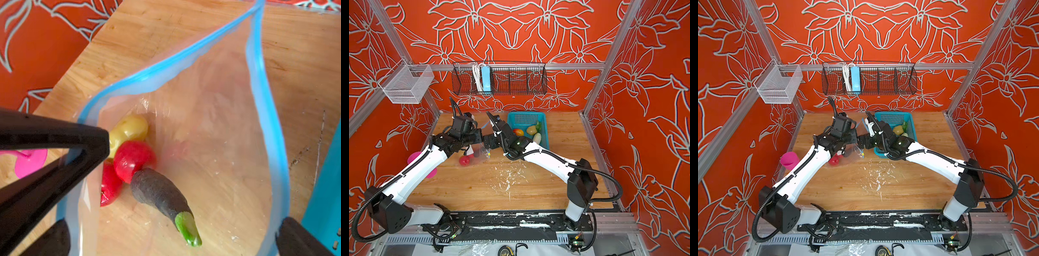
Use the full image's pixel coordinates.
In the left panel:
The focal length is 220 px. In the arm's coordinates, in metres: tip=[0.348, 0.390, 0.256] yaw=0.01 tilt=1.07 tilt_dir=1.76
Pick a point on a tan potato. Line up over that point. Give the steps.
Tan potato: pixel (128, 128)
Where the gripper would land: (230, 246)
Offset right in the image ≈ -0.133 m
Offset up in the image ≈ 0.152 m
Image right, in the arm's axes = (cos(yaw), sin(yaw)) = (cos(0.01), sin(0.01)) = (1.000, 0.010)
Image up, in the arm's axes = (-sin(yaw), cos(yaw)) = (-0.010, 1.000)
Move = offset right · image right + offset up · image up = -0.133 · (1.000, 0.010) + 0.152 · (-0.010, 1.000) = (-0.135, 0.151) m
New position = tip + move = (0.348, 0.390) + (-0.135, 0.151) = (0.213, 0.541) m
Length of the move = √((-0.135)² + 0.151²) = 0.203 m
Already lined up (within 0.02 m)? 0.203 ≥ 0.02, so no
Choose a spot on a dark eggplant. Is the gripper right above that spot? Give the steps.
Dark eggplant: pixel (157, 192)
Where the gripper would land: (230, 246)
Offset right in the image ≈ -0.053 m
Offset up in the image ≈ 0.041 m
Image right, in the arm's axes = (cos(yaw), sin(yaw)) = (cos(0.01), sin(0.01)) = (1.000, 0.010)
Image up, in the arm's axes = (-sin(yaw), cos(yaw)) = (-0.010, 1.000)
Move = offset right · image right + offset up · image up = -0.053 · (1.000, 0.010) + 0.041 · (-0.010, 1.000) = (-0.053, 0.040) m
New position = tip + move = (0.348, 0.390) + (-0.053, 0.040) = (0.295, 0.430) m
Length of the move = √((-0.053)² + 0.040²) = 0.066 m
Lined up (within 0.02 m)? 0.066 ≥ 0.02, so no
